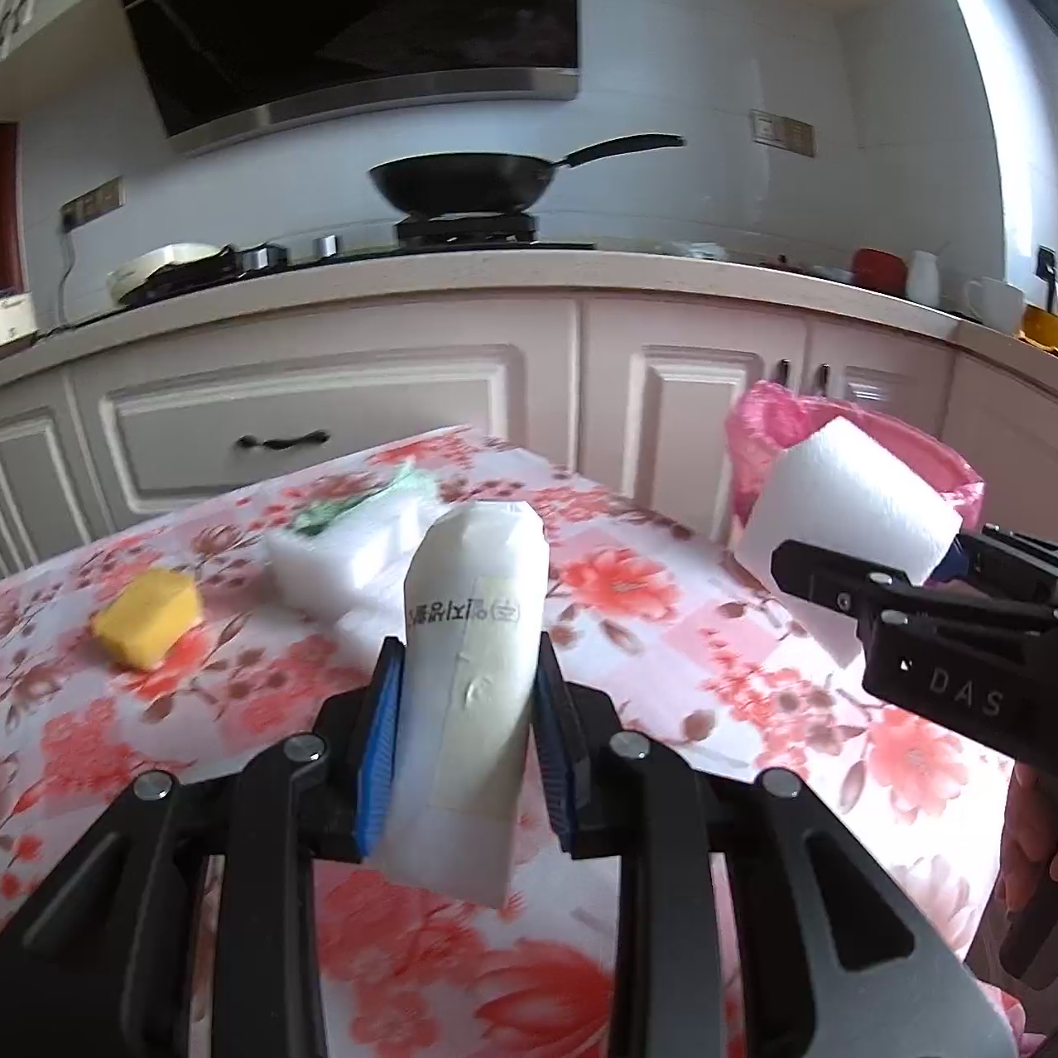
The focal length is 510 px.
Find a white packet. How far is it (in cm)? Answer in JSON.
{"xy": [470, 686], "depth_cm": 9.7}
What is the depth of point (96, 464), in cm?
65.4
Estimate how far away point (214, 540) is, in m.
0.385
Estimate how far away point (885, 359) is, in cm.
47.9
